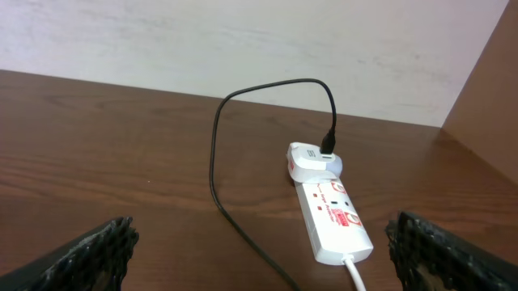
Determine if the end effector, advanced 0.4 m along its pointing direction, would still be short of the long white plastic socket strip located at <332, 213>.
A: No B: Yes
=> A
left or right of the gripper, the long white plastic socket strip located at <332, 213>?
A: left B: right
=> B
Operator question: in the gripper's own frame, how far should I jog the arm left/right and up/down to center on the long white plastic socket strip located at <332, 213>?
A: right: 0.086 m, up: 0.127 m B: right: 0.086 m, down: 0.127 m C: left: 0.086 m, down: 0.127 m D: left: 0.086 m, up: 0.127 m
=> B
